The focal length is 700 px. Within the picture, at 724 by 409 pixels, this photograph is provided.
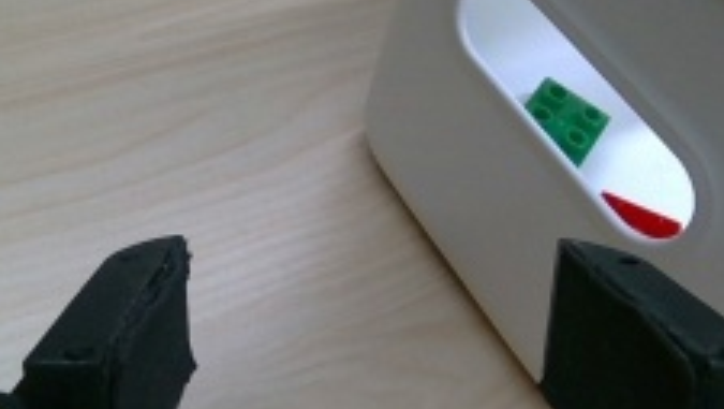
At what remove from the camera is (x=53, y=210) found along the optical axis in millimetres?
240

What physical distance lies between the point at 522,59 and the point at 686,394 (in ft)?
0.889

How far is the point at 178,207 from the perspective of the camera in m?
0.253

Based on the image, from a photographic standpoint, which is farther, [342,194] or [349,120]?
[349,120]

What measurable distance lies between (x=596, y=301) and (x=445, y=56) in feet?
0.450

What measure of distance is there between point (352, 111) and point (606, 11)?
151mm

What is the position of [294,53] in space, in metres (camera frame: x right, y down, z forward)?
(-0.031, -0.066, 0.313)

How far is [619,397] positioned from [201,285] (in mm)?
175

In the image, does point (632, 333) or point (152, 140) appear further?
point (152, 140)

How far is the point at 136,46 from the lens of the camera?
0.294 meters

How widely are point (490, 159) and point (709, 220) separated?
6.8 centimetres

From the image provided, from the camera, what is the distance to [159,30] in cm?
30.2

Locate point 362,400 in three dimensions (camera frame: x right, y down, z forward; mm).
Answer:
(0, 65, 226)

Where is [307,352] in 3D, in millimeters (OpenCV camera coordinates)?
(-19, 50, 232)

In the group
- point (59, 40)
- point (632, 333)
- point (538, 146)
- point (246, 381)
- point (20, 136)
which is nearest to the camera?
point (632, 333)

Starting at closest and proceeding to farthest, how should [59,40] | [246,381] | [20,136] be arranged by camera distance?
[246,381] < [20,136] < [59,40]

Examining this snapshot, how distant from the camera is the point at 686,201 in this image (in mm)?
310

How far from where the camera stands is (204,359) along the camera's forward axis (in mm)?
221

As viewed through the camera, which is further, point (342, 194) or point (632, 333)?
point (342, 194)

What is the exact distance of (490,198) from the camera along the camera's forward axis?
219mm

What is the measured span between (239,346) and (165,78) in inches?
4.82

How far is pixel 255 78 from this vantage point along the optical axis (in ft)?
0.982

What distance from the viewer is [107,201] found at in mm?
247
